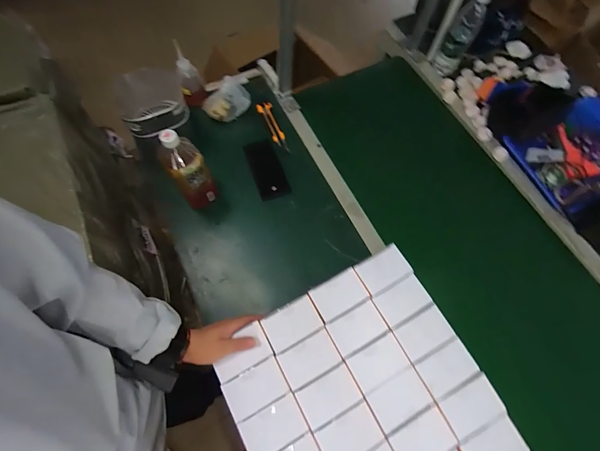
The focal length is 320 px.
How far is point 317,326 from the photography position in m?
0.560

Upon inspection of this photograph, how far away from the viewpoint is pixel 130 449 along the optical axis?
16.90 inches

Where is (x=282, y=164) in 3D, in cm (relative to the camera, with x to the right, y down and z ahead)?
(-4.5, -15.8, 81.9)

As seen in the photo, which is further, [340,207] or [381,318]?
[340,207]

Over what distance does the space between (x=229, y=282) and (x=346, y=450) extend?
0.379 metres

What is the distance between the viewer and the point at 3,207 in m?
0.295

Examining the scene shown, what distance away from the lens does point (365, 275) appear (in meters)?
0.596

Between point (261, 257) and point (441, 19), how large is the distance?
0.890 m

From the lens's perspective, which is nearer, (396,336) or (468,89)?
(396,336)

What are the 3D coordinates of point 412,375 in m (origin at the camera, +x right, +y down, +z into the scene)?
(0.190, 0.253, 0.535)

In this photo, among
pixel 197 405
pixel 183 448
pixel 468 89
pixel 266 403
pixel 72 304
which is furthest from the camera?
pixel 183 448

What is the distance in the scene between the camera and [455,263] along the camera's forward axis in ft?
3.675

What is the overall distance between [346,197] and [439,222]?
0.451 m

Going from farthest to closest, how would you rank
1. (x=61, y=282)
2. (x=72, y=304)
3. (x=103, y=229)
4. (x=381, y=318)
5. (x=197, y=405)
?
1. (x=197, y=405)
2. (x=103, y=229)
3. (x=381, y=318)
4. (x=72, y=304)
5. (x=61, y=282)

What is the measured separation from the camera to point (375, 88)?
988mm

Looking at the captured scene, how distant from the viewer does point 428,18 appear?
0.978 meters

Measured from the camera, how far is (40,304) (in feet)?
1.170

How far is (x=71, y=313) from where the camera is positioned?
1.332ft

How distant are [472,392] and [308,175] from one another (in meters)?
0.557

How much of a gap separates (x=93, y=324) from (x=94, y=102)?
1314 mm

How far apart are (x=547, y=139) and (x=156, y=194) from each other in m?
1.312

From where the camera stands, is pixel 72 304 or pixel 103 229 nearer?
pixel 72 304

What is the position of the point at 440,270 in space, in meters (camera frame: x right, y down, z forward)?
(0.507, 0.164, 1.146)
